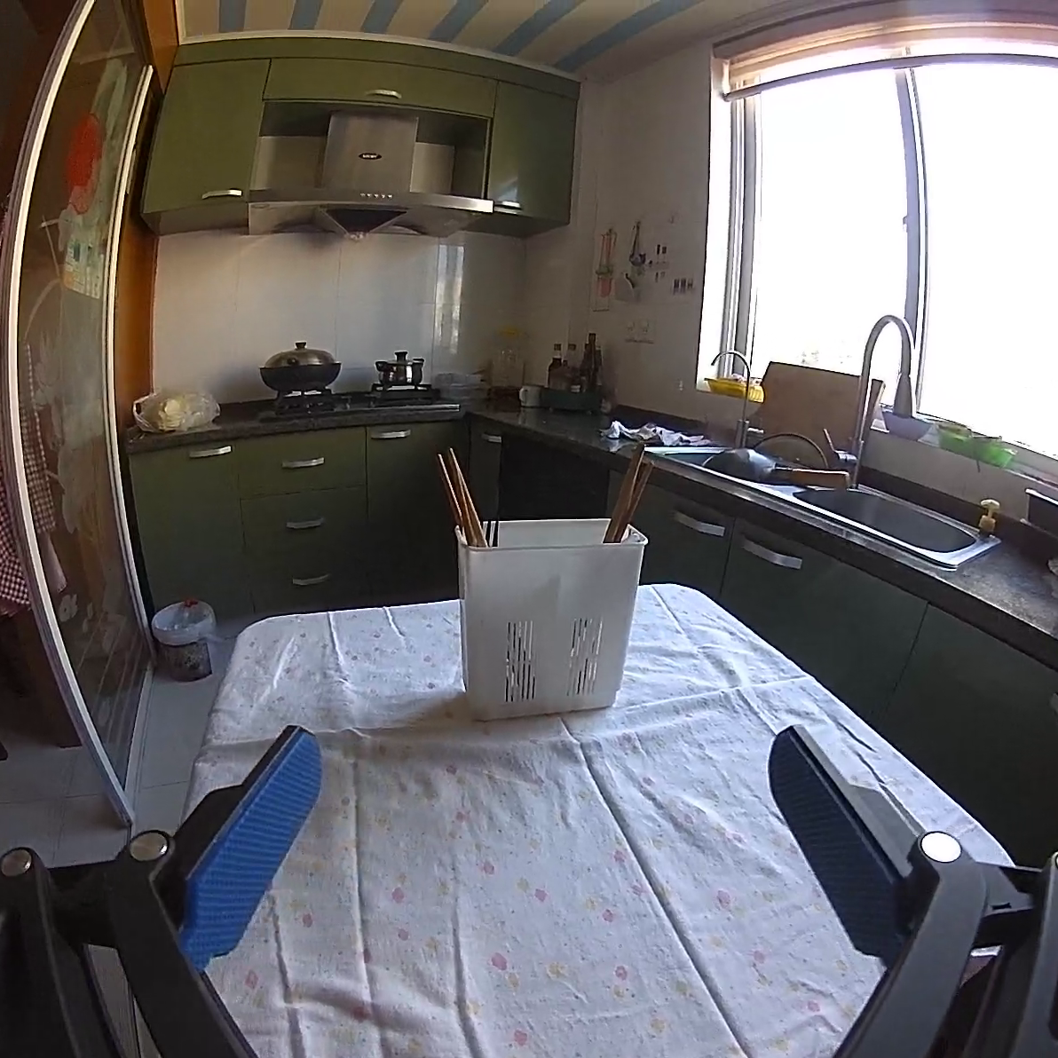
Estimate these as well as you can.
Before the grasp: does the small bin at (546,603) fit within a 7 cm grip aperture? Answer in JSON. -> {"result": false}
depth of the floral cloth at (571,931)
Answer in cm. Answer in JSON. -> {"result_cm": 27.2}
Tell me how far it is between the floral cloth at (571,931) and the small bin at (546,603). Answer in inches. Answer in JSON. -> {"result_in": 9.5}
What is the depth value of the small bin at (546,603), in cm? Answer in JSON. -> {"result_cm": 42.2}
